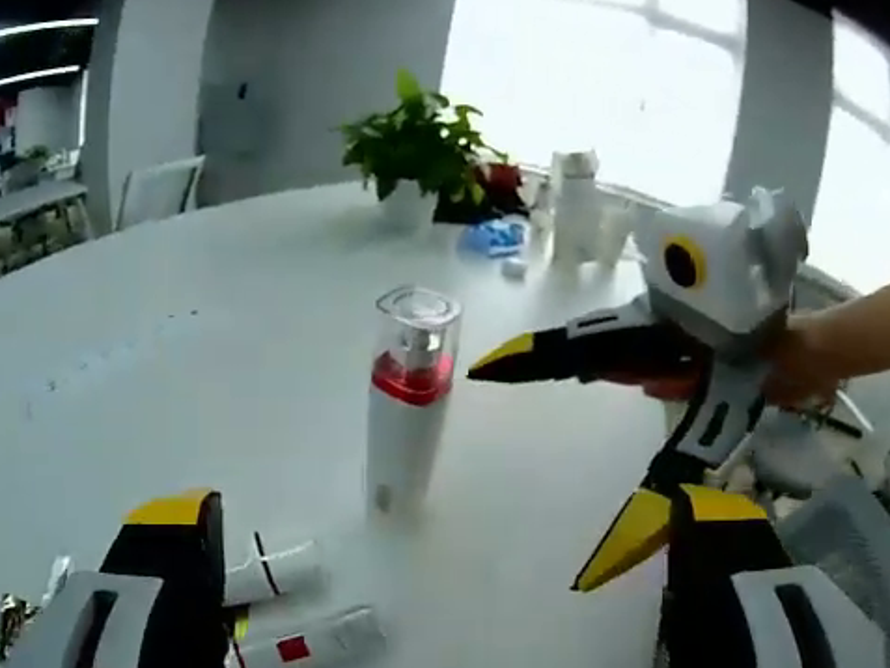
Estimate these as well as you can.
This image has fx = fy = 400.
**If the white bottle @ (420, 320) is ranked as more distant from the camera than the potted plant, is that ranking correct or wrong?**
Wrong

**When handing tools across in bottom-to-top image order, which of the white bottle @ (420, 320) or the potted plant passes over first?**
The white bottle

